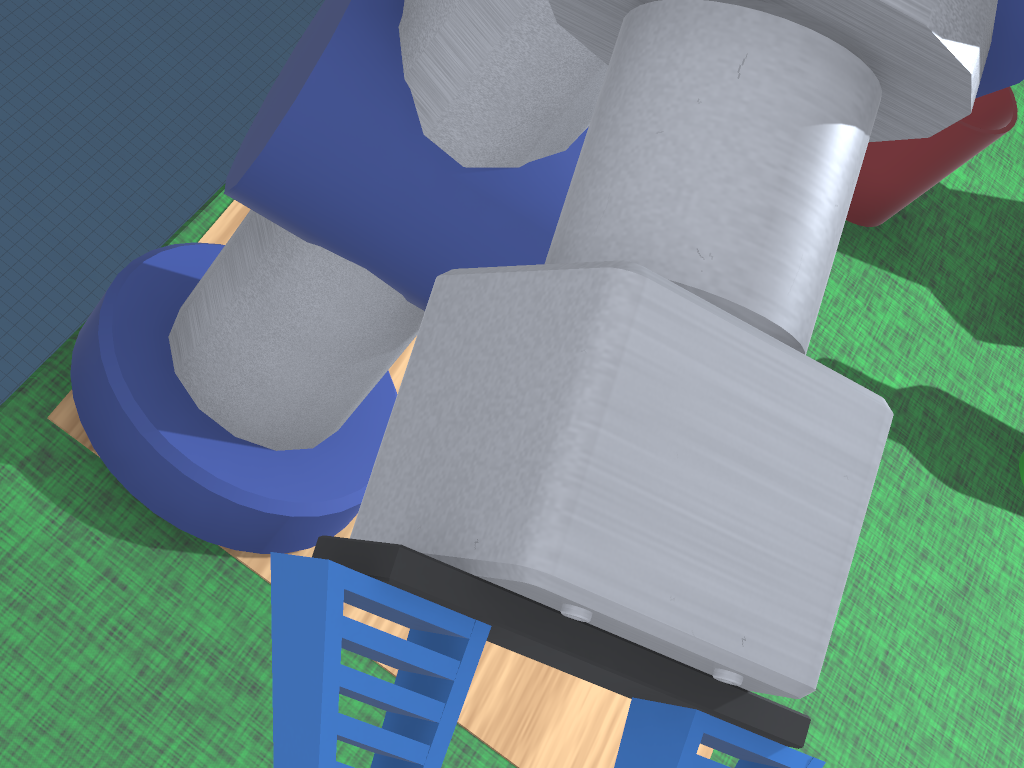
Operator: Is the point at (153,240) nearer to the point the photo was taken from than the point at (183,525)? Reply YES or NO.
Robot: NO
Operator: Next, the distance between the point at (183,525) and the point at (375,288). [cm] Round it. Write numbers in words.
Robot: thirteen centimetres
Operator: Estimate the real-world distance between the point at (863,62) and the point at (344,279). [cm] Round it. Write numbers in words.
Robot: forty-six centimetres
